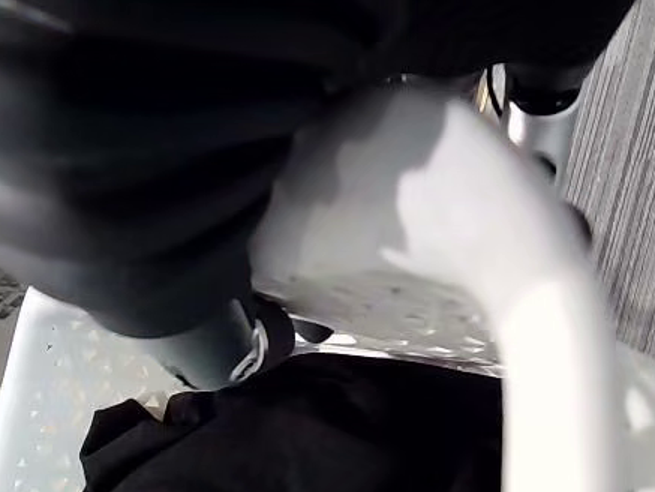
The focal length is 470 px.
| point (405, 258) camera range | 7.0 centimeters. |
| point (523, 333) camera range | 6.0 centimeters. |
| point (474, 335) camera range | 11.1 centimeters. |
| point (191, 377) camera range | 9.8 centimeters. |
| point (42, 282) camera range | 6.2 centimeters. |
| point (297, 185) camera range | 7.8 centimeters. |
